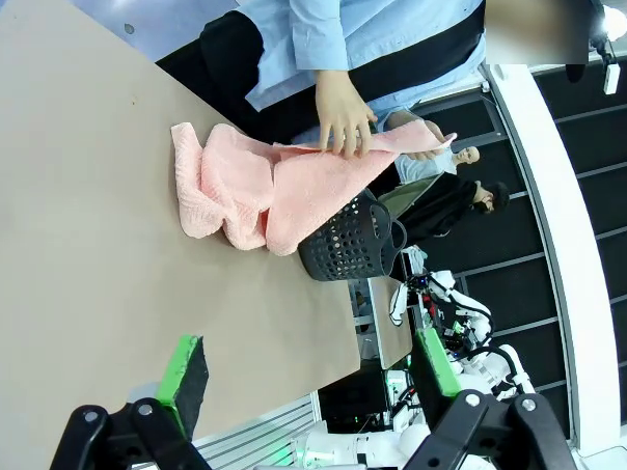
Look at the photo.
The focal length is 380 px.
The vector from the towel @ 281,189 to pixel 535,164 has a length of 4805 mm.
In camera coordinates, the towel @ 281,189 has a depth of 734 mm.
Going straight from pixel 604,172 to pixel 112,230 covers 5504 mm.
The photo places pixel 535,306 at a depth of 4314 mm.
